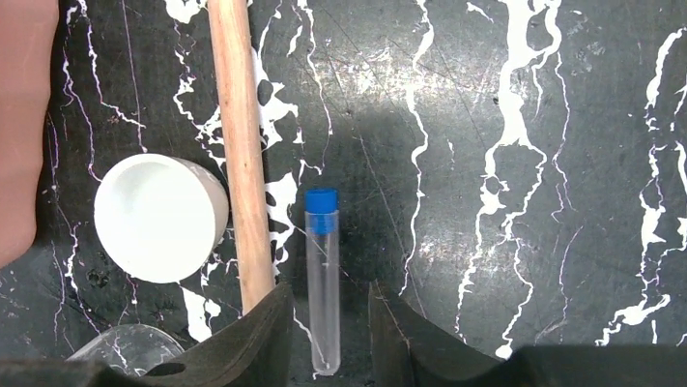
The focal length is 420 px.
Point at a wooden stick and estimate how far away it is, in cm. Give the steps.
Location: (225, 34)
Edge pixels: (226, 156), (260, 152)
Size in the image = √((260 - 226)² + (156 - 152)²) = 34 px
Actual size ≈ 1.3 cm
Distance from the camera = focal length × actual size / size in the image = 420 × 1.3 / 34 = 16.1 cm
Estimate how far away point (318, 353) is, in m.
0.191
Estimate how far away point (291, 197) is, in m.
0.179
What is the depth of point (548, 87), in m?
0.159
